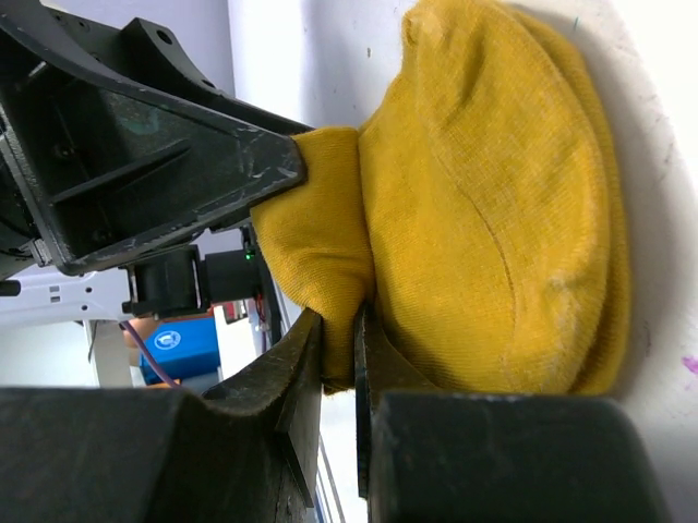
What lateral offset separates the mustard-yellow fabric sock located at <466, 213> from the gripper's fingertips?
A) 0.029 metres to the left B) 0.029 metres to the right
B
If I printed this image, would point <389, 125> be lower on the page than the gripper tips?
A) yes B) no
B
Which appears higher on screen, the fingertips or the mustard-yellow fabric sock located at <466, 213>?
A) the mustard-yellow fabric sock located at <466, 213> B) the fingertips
A
